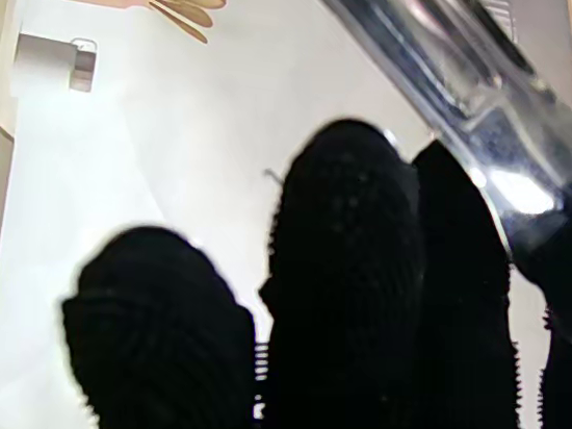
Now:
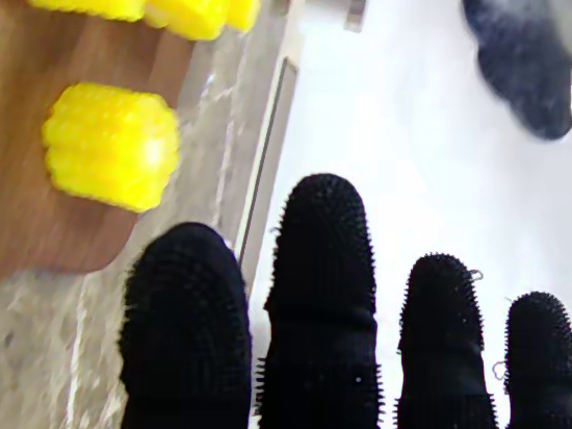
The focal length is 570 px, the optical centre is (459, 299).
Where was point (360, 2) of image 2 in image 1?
[88, 57]
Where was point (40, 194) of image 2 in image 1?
out of view
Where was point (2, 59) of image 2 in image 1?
out of view
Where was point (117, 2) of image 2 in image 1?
out of view
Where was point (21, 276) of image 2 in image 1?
out of view
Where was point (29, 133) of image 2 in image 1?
out of view
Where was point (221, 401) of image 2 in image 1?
on the gripper
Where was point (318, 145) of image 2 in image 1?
[51, 220]
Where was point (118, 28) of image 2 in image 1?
out of view
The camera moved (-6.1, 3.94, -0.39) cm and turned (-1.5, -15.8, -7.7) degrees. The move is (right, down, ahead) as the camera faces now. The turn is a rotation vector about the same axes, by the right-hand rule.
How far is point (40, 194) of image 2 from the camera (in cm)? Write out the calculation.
In image 1: out of view, so can't triangulate
Depth by eye: about 22.2 cm
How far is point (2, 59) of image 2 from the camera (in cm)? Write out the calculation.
In image 1: out of view, so can't triangulate
Depth by eye: about 19.0 cm
